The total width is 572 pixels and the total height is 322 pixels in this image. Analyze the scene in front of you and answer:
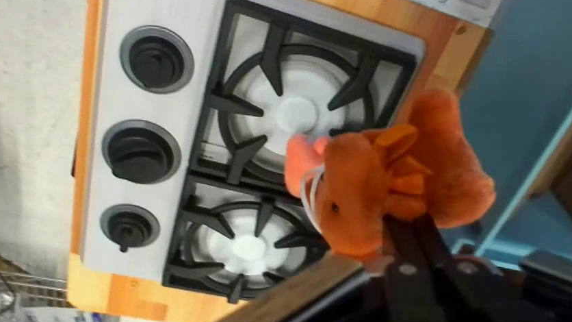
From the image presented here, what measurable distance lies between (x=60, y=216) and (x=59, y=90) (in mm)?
336

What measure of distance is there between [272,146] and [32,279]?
1.158 meters

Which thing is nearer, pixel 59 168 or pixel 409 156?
pixel 409 156

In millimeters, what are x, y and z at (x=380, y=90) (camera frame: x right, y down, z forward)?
(69, -51, 366)

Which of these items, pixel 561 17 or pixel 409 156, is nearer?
pixel 409 156

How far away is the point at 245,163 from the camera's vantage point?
0.383 metres

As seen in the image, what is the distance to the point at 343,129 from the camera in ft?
1.244

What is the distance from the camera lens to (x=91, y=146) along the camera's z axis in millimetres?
398

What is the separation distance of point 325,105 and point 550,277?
0.262 m

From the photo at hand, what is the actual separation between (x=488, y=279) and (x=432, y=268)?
0.014 m

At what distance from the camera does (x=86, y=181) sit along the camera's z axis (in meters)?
0.420

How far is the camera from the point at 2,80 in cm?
100.8

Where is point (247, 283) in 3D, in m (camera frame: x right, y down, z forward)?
(-0.037, 0.118, 0.480)

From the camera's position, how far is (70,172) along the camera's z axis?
115.9 cm

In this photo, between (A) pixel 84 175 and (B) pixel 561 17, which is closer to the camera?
(B) pixel 561 17

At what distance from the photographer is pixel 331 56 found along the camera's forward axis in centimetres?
34.1

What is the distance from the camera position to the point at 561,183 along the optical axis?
0.319 metres

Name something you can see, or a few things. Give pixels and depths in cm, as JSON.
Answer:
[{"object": "blue planter", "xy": [537, 35], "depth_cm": 26.3}]
